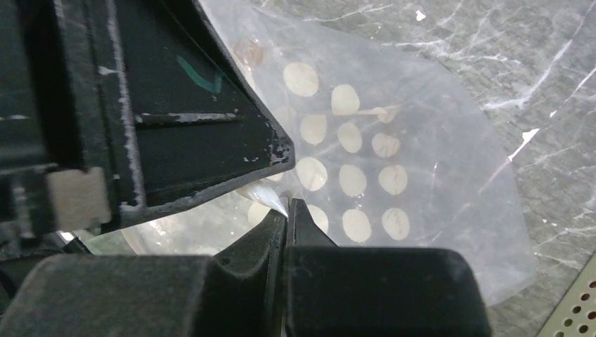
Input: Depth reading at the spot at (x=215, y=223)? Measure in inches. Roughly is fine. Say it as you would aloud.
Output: twelve inches
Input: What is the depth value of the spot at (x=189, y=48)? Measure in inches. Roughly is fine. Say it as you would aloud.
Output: four inches
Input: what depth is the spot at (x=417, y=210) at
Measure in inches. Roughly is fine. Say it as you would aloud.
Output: twelve inches
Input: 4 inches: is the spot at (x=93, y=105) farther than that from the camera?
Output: no
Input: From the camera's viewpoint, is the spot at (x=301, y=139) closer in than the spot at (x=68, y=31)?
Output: no
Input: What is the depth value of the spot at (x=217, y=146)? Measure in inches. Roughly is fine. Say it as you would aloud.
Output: four inches
